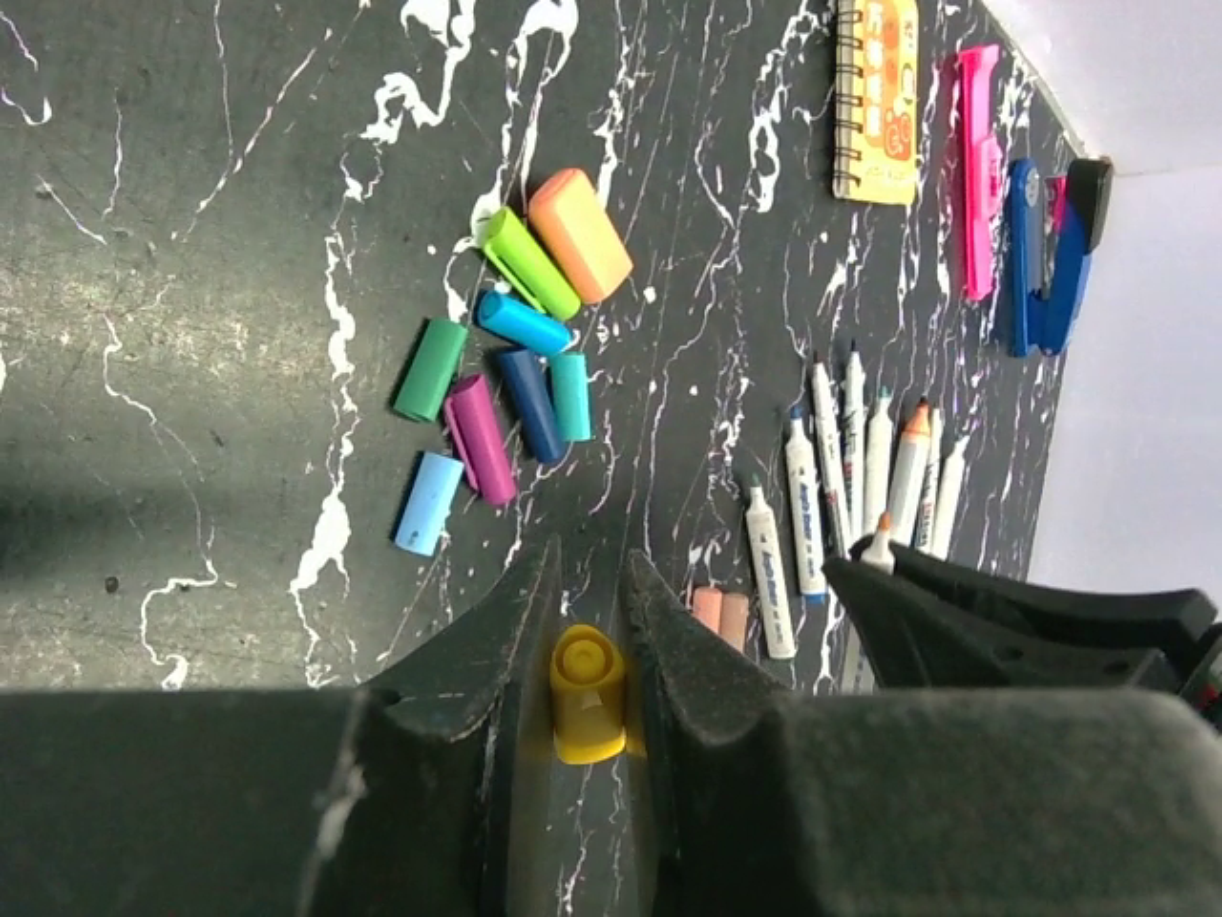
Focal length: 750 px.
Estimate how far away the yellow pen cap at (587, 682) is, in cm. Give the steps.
Real span: about 2.2 cm
Edge pixels: (586, 625), (590, 762)
Apparent span = sqrt((590 - 586)^2 + (762 - 625)^2) = 137 px
Distance = focal length * real span / apparent span = 750 * 2.2 / 137 = 12.0 cm
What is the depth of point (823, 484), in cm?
40.6
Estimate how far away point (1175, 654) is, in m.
0.237
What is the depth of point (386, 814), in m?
0.042
